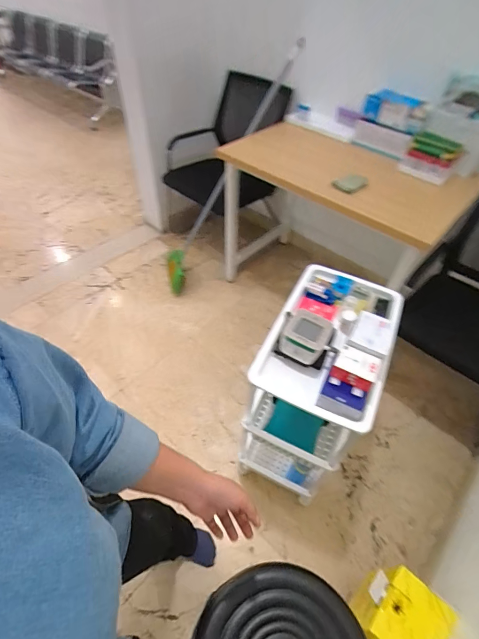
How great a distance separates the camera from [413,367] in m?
1.471

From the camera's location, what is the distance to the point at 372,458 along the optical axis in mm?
1265

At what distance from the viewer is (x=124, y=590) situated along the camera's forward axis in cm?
97.0

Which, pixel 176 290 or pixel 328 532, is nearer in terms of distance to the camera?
pixel 328 532

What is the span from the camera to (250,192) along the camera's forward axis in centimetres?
158.7

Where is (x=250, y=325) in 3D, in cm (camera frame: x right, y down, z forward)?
(5.1, 2.8, 163.7)

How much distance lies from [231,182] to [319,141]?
1.343 ft

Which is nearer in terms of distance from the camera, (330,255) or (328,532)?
(328,532)

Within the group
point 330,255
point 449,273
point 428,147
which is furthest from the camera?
point 330,255

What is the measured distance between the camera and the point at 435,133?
3.920ft

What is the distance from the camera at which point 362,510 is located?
1.152 m

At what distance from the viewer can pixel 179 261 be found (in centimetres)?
177.7

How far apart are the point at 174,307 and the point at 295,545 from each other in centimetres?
112.2

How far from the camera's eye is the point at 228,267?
1909 mm

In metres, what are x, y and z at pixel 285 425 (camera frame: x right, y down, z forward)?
(0.137, 0.316, 1.007)

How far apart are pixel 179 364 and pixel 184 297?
41.3cm

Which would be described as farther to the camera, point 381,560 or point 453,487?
point 453,487

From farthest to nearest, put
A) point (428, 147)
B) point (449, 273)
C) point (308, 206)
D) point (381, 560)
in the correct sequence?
point (308, 206) > point (449, 273) > point (428, 147) > point (381, 560)

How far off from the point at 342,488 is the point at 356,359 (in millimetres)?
724

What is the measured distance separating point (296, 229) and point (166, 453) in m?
1.677

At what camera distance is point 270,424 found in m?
1.014

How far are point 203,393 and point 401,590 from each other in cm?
87.3

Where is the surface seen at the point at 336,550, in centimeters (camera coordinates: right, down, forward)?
(30.8, 73.5, 107.3)
